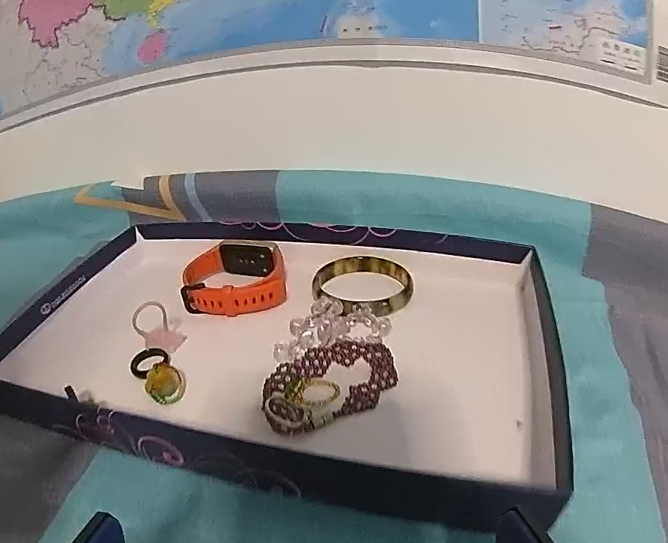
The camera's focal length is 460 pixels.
Measured in 3D, the distance from pixel (199, 442) to pixel (165, 238) is 22.6 centimetres.
Measured in 3D, the distance from pixel (422, 478) to pixel (77, 132) is 48.3 centimetres.
Measured in 3D, the distance from pixel (301, 297) to pixel (332, 13) is 22.7 centimetres.
As far as I can tell, pixel (591, 271) is 32.4 centimetres from the camera.
